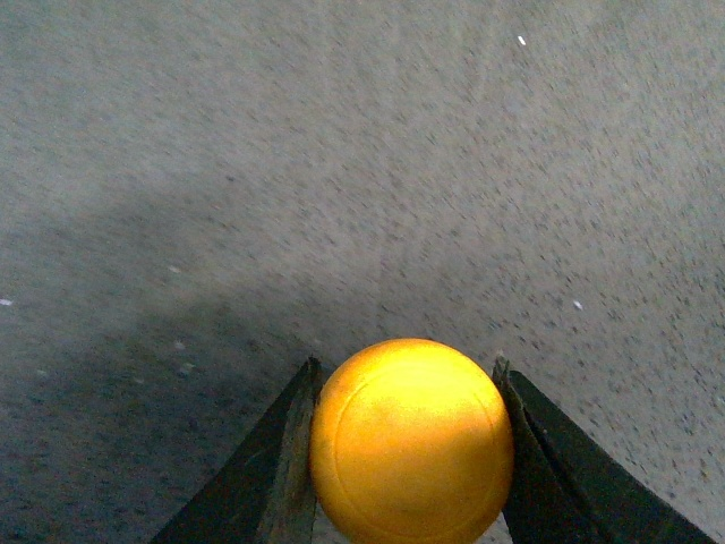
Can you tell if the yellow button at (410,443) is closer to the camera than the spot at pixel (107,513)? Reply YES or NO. YES
